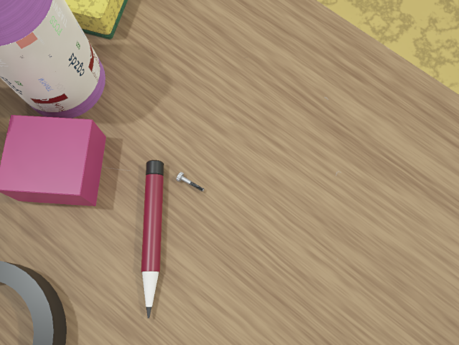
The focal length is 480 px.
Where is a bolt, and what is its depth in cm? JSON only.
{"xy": [186, 180], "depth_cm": 34.9}
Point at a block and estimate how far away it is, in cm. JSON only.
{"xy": [52, 160], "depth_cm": 32.4}
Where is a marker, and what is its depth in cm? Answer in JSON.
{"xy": [152, 229], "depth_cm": 33.2}
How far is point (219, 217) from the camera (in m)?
0.346
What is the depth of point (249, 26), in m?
0.388
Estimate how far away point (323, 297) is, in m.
0.329
